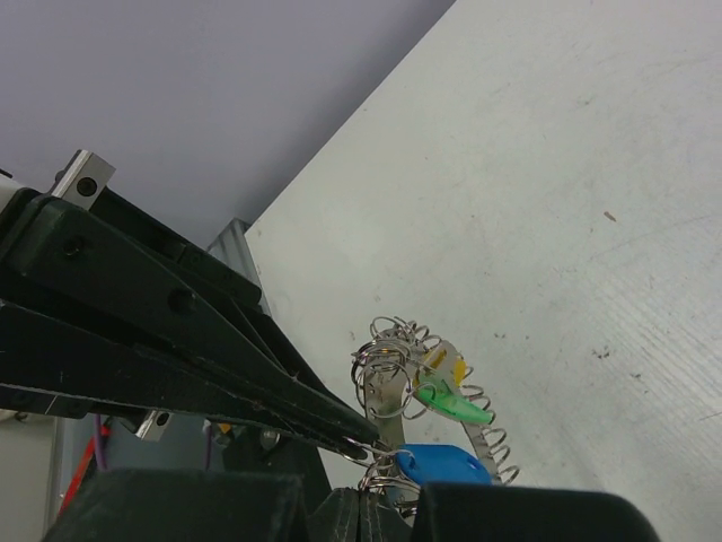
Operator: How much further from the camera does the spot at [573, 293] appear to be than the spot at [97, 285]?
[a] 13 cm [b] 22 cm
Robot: [b] 22 cm
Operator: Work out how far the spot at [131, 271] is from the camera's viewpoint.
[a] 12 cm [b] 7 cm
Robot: [a] 12 cm
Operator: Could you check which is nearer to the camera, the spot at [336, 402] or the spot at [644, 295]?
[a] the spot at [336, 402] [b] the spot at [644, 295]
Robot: [a] the spot at [336, 402]
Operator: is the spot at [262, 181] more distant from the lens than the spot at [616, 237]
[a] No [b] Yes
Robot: [b] Yes
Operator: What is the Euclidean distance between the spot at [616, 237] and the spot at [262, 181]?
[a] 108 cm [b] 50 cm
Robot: [b] 50 cm
